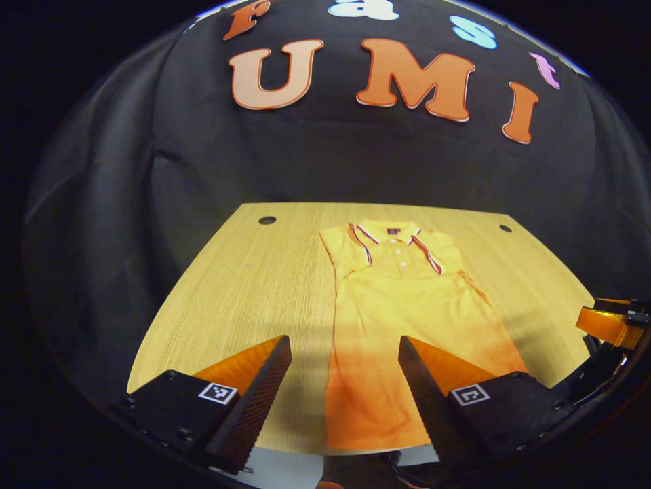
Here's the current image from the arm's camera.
(1) Depth to point x=508, y=186, please. Round it.
Solution: 21 in.
(2) Depth to point x=443, y=295, please. Round it.
Solution: 12 in.
(3) Depth to point x=514, y=343, please. Round it.
Solution: 7 in.
(4) Depth to point x=382, y=289, please. Round it.
Solution: 13 in.
